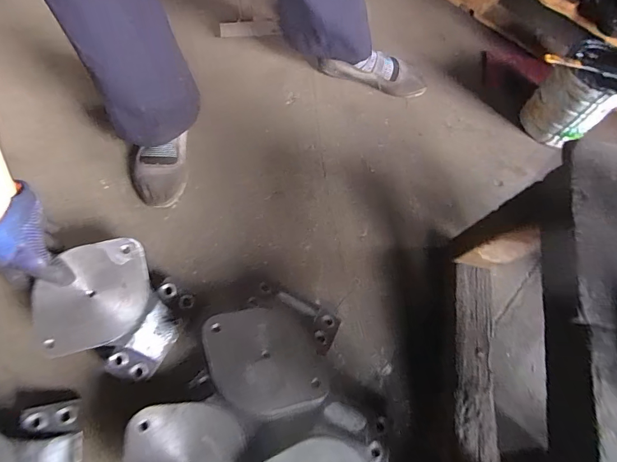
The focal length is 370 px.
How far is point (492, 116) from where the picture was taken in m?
0.791

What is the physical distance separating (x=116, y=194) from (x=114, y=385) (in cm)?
30.3

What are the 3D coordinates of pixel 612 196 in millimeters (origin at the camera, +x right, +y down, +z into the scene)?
(278, -32, 337)

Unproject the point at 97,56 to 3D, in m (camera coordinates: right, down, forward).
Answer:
(-0.254, -0.211, 0.434)

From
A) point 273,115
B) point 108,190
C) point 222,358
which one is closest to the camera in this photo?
point 222,358

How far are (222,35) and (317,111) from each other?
0.283 metres

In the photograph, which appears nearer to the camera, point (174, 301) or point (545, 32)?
point (174, 301)

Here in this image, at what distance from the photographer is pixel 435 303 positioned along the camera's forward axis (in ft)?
1.999

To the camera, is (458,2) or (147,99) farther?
(458,2)

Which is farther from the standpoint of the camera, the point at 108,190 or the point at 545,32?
the point at 545,32

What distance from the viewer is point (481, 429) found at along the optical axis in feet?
1.576

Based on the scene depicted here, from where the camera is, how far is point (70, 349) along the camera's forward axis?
19.12 inches

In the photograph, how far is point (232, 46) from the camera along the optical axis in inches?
30.50

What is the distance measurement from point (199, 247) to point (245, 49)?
45.4cm

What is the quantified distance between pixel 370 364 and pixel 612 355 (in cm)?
33.5

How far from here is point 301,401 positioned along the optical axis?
44.7 cm

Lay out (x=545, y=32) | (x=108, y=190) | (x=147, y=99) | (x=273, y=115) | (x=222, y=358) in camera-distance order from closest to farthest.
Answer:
(x=222, y=358)
(x=147, y=99)
(x=108, y=190)
(x=273, y=115)
(x=545, y=32)

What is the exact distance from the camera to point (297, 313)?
1.776 ft

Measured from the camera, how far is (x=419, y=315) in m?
0.606

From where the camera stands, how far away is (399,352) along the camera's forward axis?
1.920 ft

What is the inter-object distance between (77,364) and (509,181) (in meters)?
0.791

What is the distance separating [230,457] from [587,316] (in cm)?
40.5

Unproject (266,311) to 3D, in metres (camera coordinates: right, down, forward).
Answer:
(-0.059, 0.111, 0.525)
